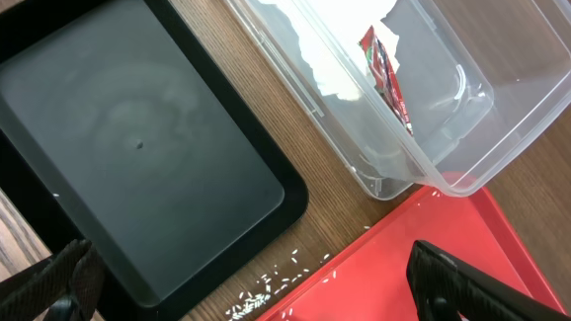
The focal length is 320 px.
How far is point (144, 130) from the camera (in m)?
0.291
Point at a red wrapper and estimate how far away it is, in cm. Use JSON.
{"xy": [387, 85], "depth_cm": 28.1}
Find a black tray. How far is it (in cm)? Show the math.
Pixel: (49, 113)
Endpoints: (16, 6), (223, 281)
Span in the image = sqrt((223 - 16)^2 + (281 - 6)^2) = 344 px
Physical span: about 29.1 cm
Depth = focal length * physical span / span in the image = 320 * 29.1 / 344 = 27.1 cm
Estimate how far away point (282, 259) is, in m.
0.305
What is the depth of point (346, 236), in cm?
31.9
